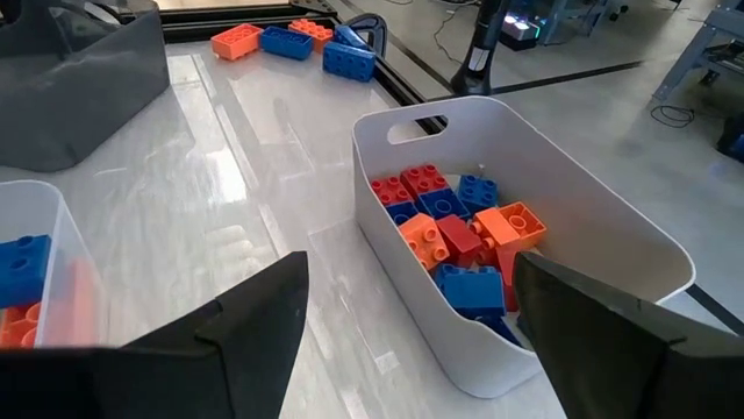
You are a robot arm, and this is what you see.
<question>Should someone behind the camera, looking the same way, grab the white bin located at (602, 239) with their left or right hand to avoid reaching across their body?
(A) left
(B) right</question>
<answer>(B)</answer>
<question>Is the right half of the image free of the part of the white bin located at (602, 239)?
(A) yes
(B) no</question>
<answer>(B)</answer>
